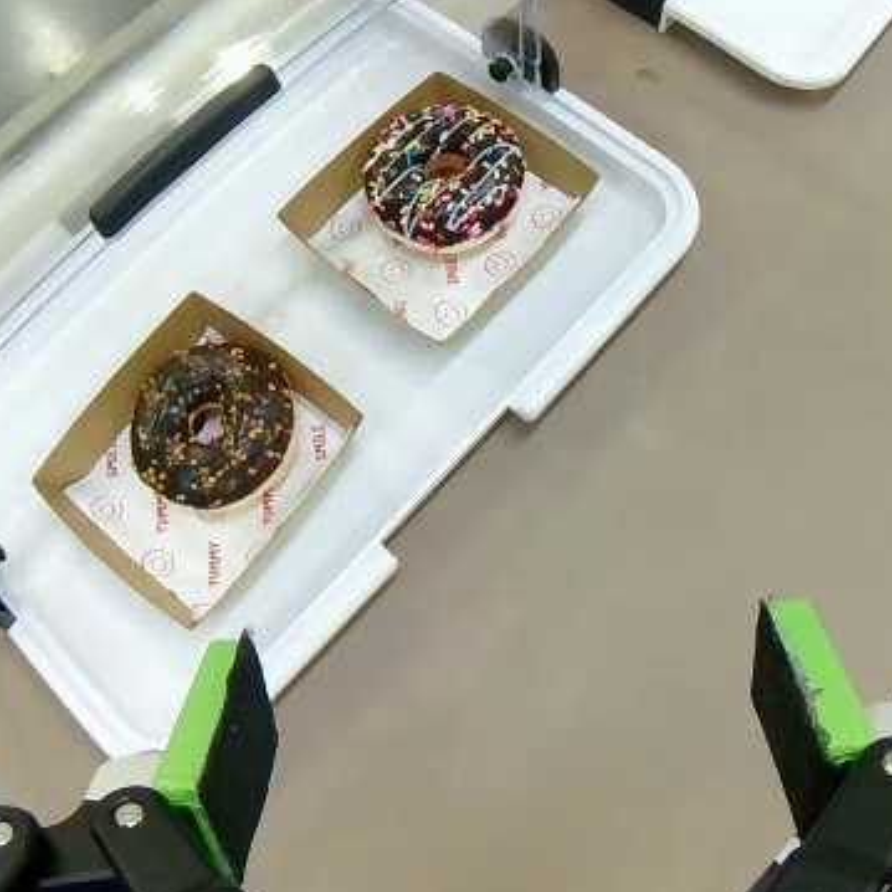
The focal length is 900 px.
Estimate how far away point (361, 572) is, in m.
0.440
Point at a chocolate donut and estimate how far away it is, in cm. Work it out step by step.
Location: (229, 386)
Opposite edges: (212, 346), (212, 508)
Span in the image = 508 - 346 = 162 px
True span: about 8.7 cm
Depth = focal length * true span / span in the image = 900 * 8.7 / 162 = 48.3 cm
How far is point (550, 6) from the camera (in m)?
0.609
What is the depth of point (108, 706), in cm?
41.9
